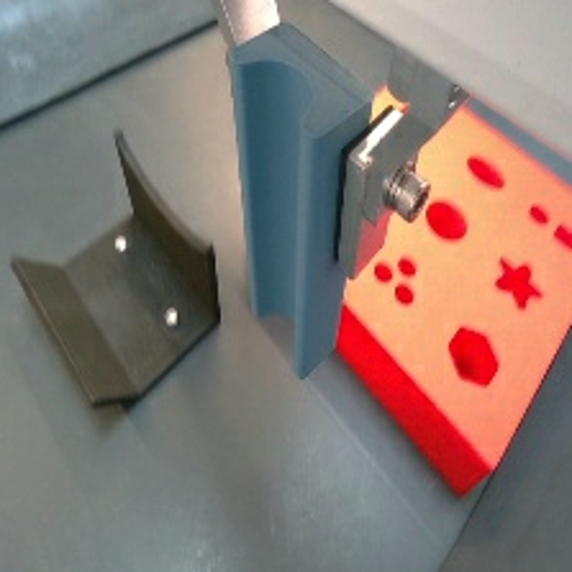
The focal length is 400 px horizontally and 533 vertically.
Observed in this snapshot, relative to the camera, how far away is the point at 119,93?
0.457 metres

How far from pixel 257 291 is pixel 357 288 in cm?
13.7

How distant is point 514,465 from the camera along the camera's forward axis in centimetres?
27.8

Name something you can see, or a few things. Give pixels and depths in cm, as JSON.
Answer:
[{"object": "block", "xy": [483, 288], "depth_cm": 30.2}]

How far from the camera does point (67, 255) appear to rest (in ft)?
1.157

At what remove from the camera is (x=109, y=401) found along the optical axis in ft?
0.885

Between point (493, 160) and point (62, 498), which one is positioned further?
point (493, 160)

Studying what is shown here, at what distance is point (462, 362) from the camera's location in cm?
29.3

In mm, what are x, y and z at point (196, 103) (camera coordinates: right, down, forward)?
(-102, -156, 457)

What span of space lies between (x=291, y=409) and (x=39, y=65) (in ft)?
1.270

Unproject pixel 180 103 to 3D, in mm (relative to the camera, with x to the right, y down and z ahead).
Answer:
(-120, -156, 455)

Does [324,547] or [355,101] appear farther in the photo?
[324,547]

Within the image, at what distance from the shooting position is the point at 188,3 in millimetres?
511

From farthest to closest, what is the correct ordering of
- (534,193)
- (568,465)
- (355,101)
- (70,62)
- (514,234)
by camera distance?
(70,62)
(534,193)
(514,234)
(568,465)
(355,101)

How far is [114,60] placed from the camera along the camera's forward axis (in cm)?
46.7

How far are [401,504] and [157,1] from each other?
49.6 cm

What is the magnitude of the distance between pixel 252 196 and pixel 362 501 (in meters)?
0.203

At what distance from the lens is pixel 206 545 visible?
260 millimetres
